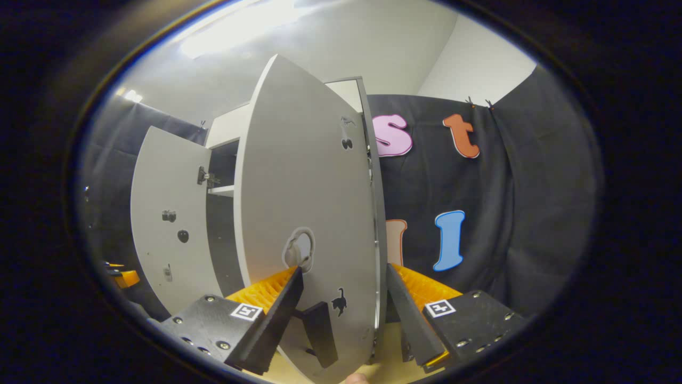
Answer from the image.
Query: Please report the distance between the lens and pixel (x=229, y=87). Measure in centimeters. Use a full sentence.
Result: The depth of pixel (x=229, y=87) is 87.2 centimeters.
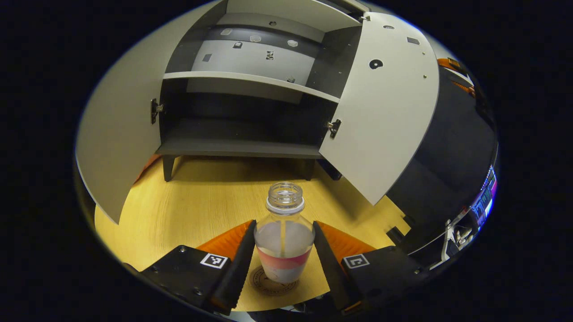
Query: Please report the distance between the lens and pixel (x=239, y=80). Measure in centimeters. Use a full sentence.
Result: The depth of pixel (x=239, y=80) is 22.2 centimeters.
